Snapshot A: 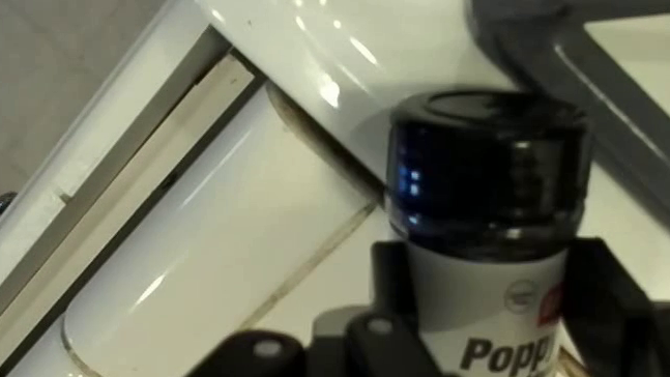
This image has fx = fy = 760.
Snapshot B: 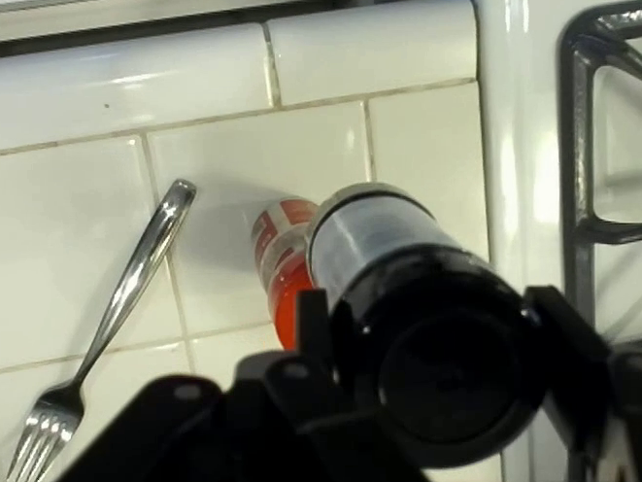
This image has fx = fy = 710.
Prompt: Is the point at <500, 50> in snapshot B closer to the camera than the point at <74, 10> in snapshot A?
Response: Yes.

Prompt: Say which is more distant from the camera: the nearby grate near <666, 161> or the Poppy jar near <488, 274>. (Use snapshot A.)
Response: nearby grate

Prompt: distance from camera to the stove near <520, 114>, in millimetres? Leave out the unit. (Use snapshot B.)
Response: 378

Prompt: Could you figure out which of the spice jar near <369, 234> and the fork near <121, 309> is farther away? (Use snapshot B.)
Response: fork

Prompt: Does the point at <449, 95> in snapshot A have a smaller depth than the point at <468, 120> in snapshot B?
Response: Yes.

